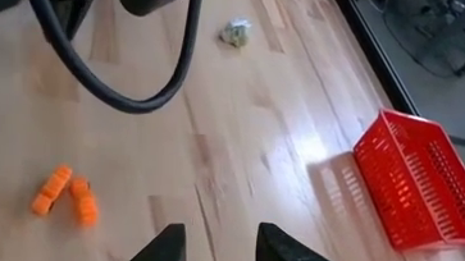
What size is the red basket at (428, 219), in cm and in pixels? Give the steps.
True span ≈ 14.3 cm
Edge pixels: (379, 116), (451, 246)
Span in pixels = sqrt((451 - 379)^2 + (246 - 116)^2) = 149 px
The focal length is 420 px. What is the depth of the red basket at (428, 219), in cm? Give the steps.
Depth = focal length * true span / span in pixels = 420 * 14.3 / 149 = 40.3 cm
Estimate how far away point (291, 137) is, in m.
0.434
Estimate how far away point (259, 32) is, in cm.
51.3
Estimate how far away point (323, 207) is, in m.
0.400
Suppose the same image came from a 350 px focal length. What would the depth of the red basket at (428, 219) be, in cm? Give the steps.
Depth = focal length * true span / span in pixels = 350 * 14.3 / 149 = 33.6 cm
